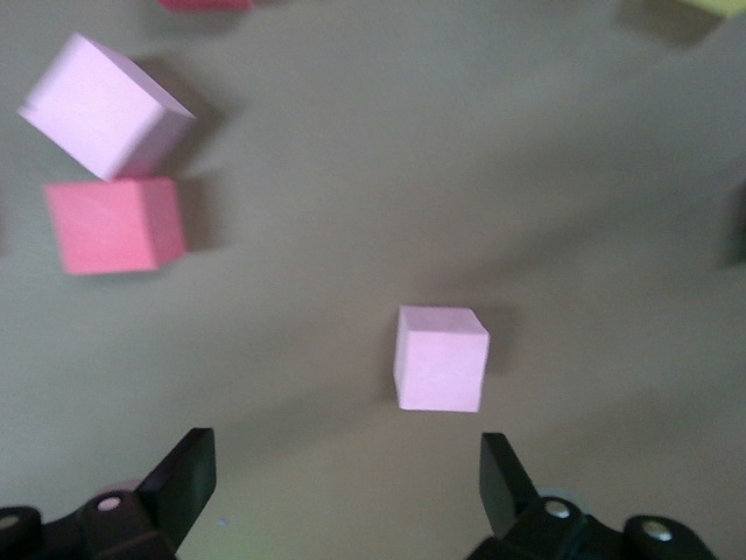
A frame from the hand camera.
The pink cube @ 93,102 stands 2.4 inches high.
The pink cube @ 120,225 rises 2.4 inches from the work surface.
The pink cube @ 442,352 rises 2.4 inches from the work surface.
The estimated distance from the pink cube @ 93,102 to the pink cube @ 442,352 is 11.0 inches.
